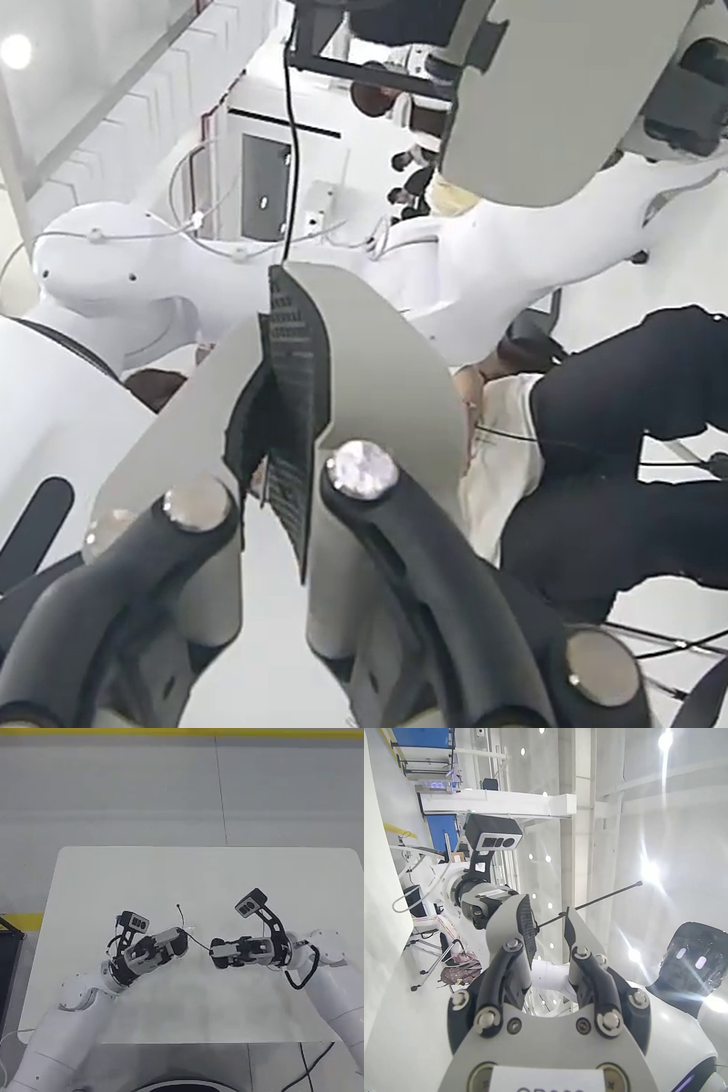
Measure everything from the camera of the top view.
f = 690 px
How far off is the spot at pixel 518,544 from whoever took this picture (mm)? I'd say 1042 millimeters.
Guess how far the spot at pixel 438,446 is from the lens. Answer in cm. The depth is 9.7 centimeters.
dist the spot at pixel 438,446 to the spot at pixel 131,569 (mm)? Roughly 42 millimeters.
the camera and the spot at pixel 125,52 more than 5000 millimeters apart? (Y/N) N
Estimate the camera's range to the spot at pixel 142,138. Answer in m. 3.636 meters or so.
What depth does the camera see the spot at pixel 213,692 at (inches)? Somewhere near 16.6 inches.
